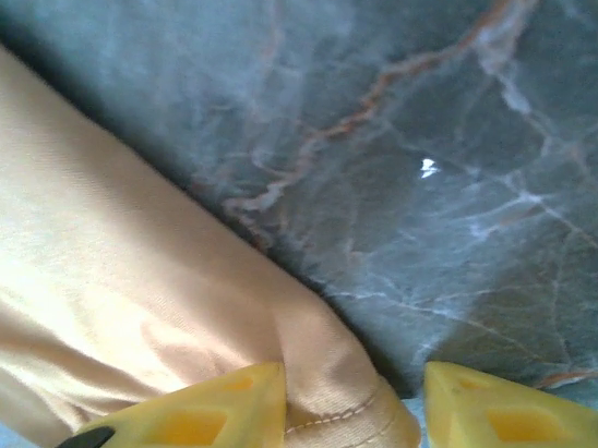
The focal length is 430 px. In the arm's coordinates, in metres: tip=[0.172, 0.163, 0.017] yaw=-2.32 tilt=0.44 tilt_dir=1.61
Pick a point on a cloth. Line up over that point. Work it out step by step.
Cloth: at (134, 300)
Spot straight below the gripper: (355, 380)
Error right in the image ≈ -0.046 m
Error up in the image ≈ 0.019 m
Image right, in the arm's axes = (cos(yaw), sin(yaw)) = (cos(-2.32), sin(-2.32)) = (-0.681, -0.732)
Image up, in the arm's axes = (-sin(yaw), cos(yaw)) = (0.732, -0.681)
Move = error right × image right + error up × image up = -0.046 × (-0.681, -0.732) + 0.019 × (0.732, -0.681) = (0.045, 0.021) m
Target = tip + move = (0.172, 0.163) + (0.045, 0.021) = (0.217, 0.184) m
Distance to move = √(0.045² + 0.021²) = 0.050 m
Lined up to begin with (within 0.02 m)? 0.050 ≥ 0.02, so no
